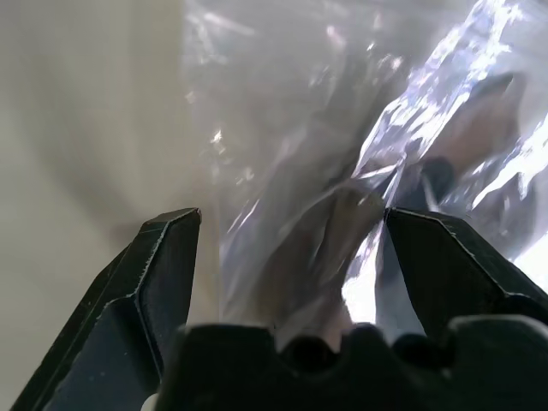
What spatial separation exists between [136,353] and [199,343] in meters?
0.020

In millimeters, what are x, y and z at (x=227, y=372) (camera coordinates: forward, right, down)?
(47, -6, 23)

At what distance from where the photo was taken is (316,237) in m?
0.100

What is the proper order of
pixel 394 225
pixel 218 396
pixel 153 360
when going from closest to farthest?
pixel 218 396 → pixel 153 360 → pixel 394 225

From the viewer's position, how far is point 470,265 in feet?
0.215

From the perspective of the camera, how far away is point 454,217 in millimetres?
77

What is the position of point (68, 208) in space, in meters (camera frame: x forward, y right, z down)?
(0.101, -0.060, 0.001)

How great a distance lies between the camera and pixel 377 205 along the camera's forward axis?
0.101 meters

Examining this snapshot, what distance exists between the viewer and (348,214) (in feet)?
0.334

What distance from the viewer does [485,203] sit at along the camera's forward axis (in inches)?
4.41

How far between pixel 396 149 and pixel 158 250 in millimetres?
74

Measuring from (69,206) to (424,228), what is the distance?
9.9cm

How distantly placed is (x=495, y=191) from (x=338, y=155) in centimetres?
5.6

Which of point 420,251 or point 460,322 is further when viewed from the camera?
point 420,251

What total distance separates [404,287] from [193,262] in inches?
2.39

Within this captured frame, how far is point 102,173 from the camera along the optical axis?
9.9 centimetres

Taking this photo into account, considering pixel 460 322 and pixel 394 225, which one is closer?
pixel 460 322

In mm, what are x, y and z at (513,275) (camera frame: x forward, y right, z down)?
(61, 45, 13)

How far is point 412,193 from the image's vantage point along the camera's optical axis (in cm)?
10.5

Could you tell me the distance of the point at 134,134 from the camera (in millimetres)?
97

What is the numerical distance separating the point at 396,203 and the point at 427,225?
0.97 inches

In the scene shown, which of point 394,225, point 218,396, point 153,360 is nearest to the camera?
point 218,396

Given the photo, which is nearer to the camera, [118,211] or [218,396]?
[218,396]
